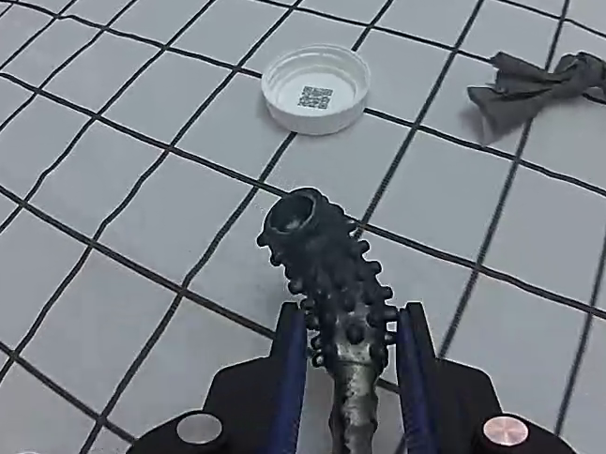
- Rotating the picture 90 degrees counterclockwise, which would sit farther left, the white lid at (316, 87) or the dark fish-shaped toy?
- the white lid
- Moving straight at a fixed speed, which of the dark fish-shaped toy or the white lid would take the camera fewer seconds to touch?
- the dark fish-shaped toy
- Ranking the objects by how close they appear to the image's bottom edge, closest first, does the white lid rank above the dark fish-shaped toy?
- no
